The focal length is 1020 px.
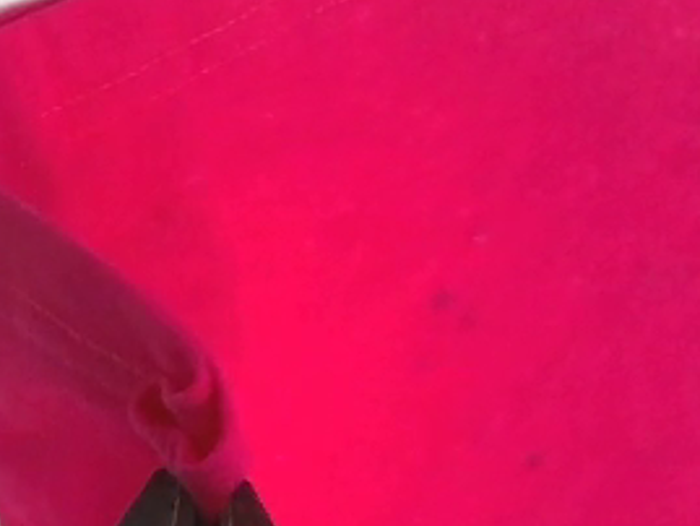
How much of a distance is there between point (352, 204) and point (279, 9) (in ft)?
0.139

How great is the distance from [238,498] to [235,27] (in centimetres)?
9.4

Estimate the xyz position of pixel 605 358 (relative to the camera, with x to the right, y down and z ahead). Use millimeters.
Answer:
(62, 24, 261)

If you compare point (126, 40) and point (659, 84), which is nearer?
point (126, 40)

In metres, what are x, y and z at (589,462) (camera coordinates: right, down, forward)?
(0.062, 0.052, 0.273)

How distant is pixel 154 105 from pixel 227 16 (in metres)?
0.020

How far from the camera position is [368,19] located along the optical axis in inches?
7.85

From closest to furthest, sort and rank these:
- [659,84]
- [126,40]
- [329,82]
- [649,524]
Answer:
[126,40]
[329,82]
[659,84]
[649,524]

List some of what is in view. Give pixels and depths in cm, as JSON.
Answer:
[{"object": "red cloth", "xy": [594, 188], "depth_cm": 24.0}]

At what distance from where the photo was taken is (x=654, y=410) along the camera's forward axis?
276 millimetres

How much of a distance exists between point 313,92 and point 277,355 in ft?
0.182

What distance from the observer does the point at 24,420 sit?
18.1cm

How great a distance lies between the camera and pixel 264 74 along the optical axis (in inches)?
7.64

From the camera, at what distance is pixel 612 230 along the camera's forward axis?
0.247 m

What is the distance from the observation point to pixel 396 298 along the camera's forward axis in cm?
22.6

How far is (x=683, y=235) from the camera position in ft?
0.846

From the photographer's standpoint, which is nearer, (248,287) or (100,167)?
(100,167)

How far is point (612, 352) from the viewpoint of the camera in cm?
26.2
